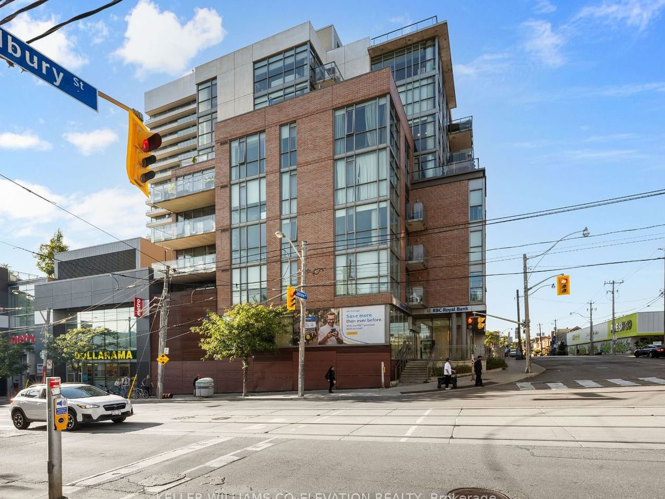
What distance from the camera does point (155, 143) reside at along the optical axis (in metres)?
6.94

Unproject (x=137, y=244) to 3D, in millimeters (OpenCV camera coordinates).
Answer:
(-17438, -477, 43218)

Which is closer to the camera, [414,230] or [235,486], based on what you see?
[235,486]

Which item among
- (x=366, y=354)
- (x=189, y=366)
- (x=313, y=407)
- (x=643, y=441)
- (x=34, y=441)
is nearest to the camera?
(x=643, y=441)

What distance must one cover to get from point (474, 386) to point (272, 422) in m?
15.0

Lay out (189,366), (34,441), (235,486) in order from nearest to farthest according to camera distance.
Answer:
(235,486) < (34,441) < (189,366)

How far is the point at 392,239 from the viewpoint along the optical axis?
104 feet

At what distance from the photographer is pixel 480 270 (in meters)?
37.5

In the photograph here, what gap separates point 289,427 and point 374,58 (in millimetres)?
40944

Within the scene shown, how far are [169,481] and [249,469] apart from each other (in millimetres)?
1342

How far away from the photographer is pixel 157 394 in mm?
31417

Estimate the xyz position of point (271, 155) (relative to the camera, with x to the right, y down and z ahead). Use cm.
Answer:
(-436, -671, 3463)

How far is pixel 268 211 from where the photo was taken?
34.1m

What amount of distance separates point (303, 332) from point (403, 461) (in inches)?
725

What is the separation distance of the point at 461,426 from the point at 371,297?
18399 millimetres

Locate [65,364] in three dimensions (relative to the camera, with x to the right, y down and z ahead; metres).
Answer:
(-23.15, 9.94, 42.01)

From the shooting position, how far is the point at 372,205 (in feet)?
102

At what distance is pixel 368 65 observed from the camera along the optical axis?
44922mm

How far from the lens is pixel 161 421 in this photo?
16.0 m

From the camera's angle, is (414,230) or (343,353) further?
(414,230)

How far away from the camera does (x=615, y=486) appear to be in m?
6.80

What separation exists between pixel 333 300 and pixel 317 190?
7418mm

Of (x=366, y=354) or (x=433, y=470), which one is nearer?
(x=433, y=470)
